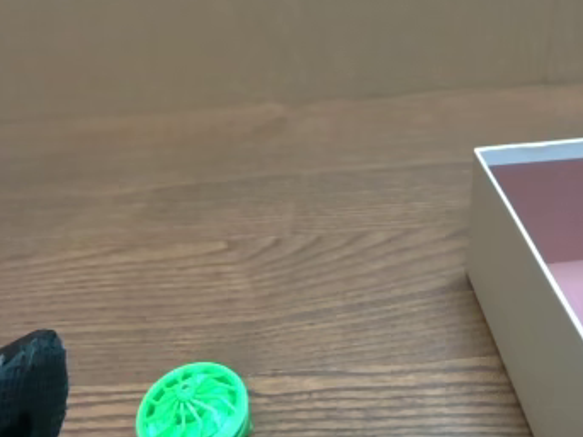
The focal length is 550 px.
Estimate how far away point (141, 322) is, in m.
0.333
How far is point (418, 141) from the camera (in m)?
0.507
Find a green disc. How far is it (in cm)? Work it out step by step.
Position in the image: (194, 407)
Endpoints: (138, 414), (247, 414)
Span in the image = 247 − 138 = 109 px
Actual span ≈ 5.0 cm
Depth = focal length × actual span / span in the image = 550 × 5.0 / 109 = 25.2 cm
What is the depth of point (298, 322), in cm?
32.6
